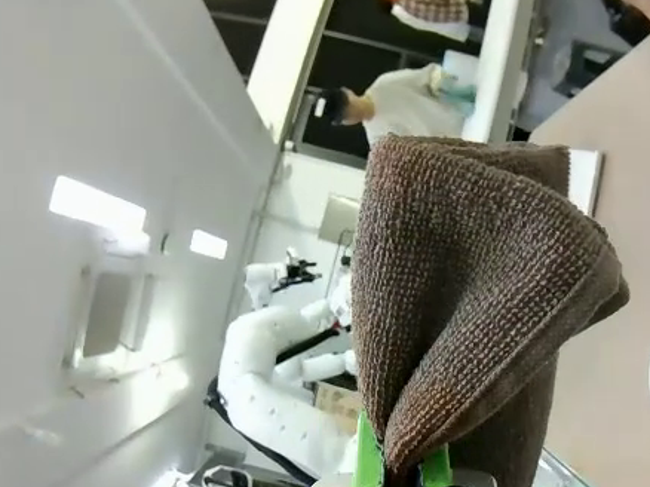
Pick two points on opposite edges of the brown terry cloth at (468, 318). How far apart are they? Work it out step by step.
Actual size ≈ 5.4 cm
Edges: (352, 307), (580, 330)
Size in the image = √((580 − 352)² + (330 − 307)²) = 229 px
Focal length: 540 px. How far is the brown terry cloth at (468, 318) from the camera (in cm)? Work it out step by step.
Depth = focal length × actual size ÷ size in the image = 540 × 5.4 ÷ 229 = 12.7 cm
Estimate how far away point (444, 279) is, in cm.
12.5
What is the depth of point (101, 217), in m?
2.751
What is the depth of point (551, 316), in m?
0.111
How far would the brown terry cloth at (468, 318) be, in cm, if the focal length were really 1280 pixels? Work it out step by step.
Depth = focal length × actual size ÷ size in the image = 1280 × 5.4 ÷ 229 = 30.2 cm
